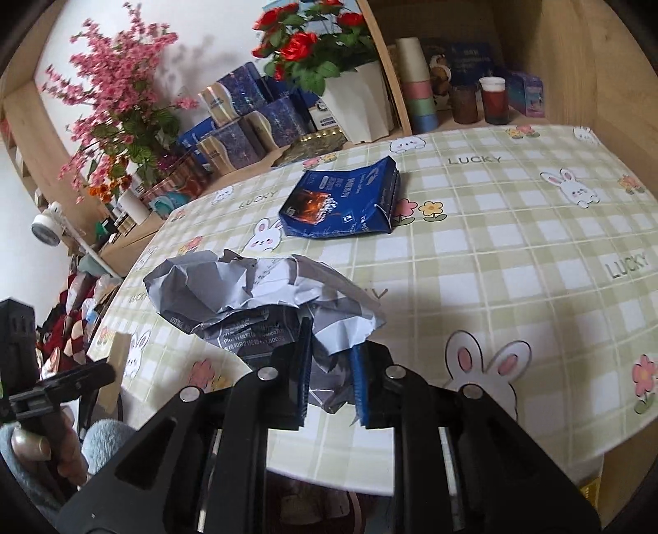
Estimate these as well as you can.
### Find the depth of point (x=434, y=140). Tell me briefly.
The distance between the lens and point (x=434, y=140) is 41.5 centimeters.

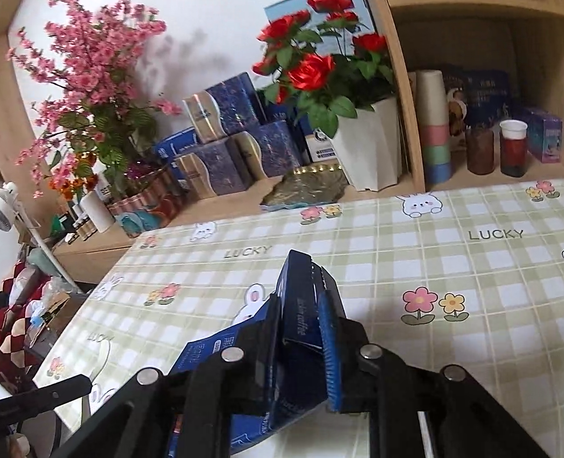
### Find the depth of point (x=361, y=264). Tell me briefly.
The distance between the lens and point (x=361, y=264) is 36.9 centimeters.

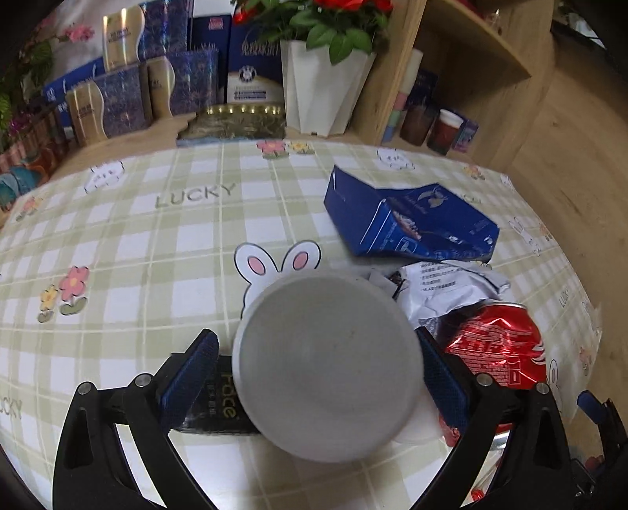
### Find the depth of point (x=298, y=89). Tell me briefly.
The distance between the lens and point (x=298, y=89) is 34.4 centimeters.

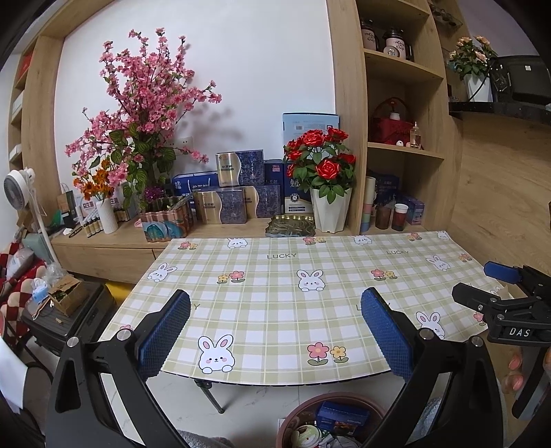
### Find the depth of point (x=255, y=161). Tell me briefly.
The distance between the lens and point (x=255, y=161) is 90.8 centimeters.

